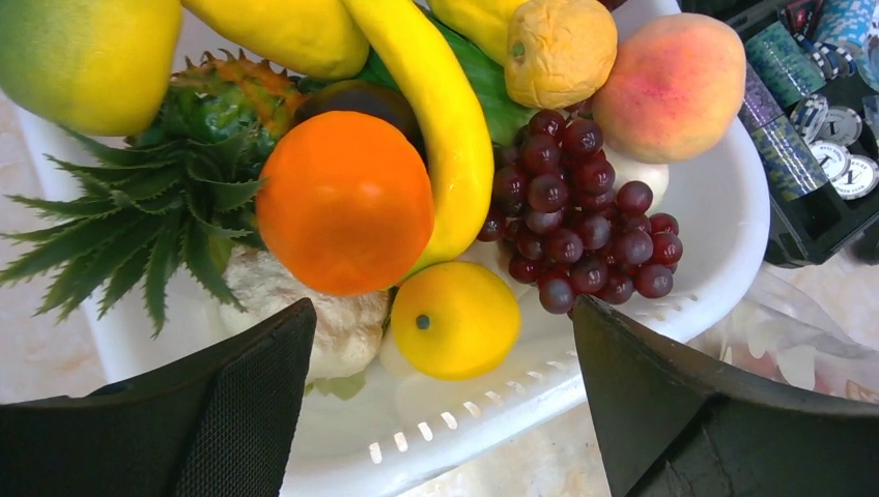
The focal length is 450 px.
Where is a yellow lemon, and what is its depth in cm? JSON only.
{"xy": [457, 320], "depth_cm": 20.8}
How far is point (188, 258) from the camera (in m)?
0.181
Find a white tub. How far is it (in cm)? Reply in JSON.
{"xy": [716, 300], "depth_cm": 23.2}
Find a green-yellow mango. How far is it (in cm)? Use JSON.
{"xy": [83, 57], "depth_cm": 15.0}
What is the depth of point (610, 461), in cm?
11.5
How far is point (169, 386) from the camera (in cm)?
7.7
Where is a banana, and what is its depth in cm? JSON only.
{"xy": [440, 136], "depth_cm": 22.1}
